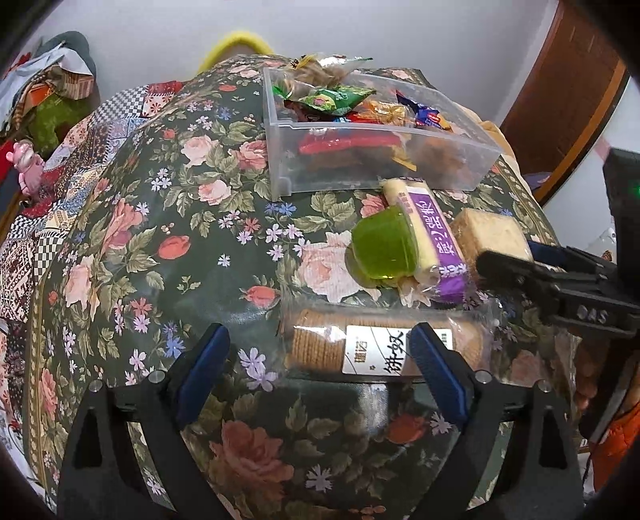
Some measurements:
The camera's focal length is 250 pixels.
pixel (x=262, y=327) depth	14cm
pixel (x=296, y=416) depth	11cm
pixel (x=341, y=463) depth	9cm
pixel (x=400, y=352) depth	11cm
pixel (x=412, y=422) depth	11cm
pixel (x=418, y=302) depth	16cm
